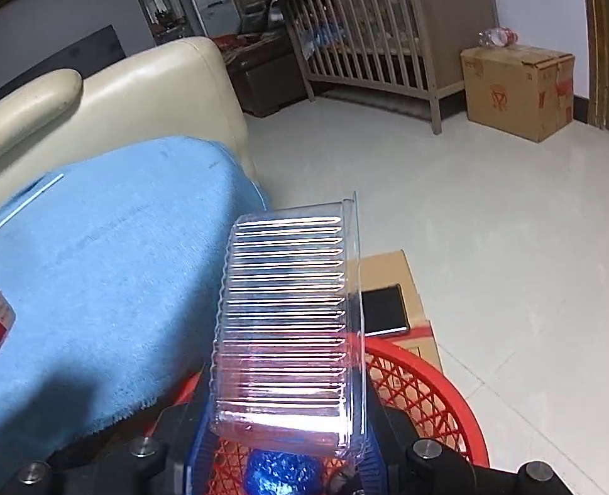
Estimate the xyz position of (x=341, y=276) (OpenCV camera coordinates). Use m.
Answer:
(0.010, 0.008, 0.108)

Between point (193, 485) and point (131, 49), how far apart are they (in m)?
4.935

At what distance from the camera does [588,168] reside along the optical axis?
127.3cm

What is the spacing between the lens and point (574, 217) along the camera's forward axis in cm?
109.0

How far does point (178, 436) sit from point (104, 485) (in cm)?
2.3

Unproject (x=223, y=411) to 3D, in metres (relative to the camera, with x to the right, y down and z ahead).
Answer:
(-0.020, 0.042, 0.091)

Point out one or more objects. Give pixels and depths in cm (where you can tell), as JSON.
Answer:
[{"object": "red mesh basket", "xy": [432, 395]}, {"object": "phone", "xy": [384, 310], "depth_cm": 45.1}, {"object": "clear ribbed plastic container", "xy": [287, 320]}]

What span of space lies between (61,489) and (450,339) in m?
0.943

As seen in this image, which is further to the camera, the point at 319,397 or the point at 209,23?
the point at 209,23

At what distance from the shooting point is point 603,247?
951 mm

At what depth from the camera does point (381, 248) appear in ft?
4.022

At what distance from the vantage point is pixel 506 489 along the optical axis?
0.062 metres

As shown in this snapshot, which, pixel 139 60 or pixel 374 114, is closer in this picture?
pixel 139 60

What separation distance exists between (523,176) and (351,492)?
1.435m

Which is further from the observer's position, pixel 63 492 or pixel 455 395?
pixel 455 395

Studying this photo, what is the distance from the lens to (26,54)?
10.456 ft

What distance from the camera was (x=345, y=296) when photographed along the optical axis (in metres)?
0.105

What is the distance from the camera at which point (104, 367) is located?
250mm
